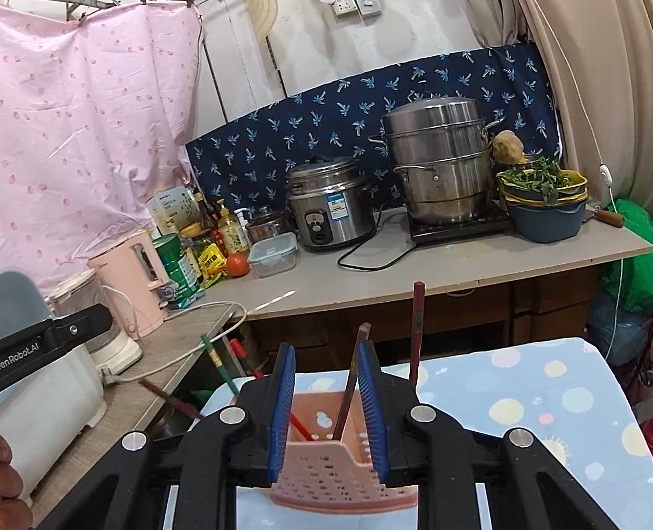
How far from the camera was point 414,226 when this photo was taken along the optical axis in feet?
2.855

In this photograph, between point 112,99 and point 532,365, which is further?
point 112,99

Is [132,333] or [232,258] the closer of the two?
[132,333]

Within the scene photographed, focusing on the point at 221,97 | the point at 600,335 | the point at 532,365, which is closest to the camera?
the point at 532,365

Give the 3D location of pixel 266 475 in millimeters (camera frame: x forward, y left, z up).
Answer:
(62, 14, -48)

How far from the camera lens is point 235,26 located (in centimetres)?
107.5

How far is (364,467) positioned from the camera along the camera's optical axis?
0.246 metres

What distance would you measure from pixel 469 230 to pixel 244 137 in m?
0.892

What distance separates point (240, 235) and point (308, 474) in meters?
0.993

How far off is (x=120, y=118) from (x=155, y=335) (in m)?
0.773

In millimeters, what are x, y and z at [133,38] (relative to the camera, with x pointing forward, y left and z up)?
(834, 714, 851)

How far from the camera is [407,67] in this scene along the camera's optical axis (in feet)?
3.132

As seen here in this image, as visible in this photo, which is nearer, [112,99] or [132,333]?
[132,333]

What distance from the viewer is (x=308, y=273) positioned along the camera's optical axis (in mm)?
888

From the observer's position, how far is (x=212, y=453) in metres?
0.061

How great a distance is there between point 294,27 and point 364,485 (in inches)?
55.95

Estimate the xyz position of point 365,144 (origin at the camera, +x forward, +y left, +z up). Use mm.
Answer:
(1111, -141, 431)

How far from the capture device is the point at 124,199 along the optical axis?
0.936 metres

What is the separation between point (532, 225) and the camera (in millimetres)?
662

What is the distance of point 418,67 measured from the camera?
0.946 meters

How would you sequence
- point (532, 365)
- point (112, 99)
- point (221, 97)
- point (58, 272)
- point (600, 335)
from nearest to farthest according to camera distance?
point (532, 365)
point (58, 272)
point (600, 335)
point (112, 99)
point (221, 97)

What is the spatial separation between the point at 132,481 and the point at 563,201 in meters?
0.803

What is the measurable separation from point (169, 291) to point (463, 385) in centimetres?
80.4
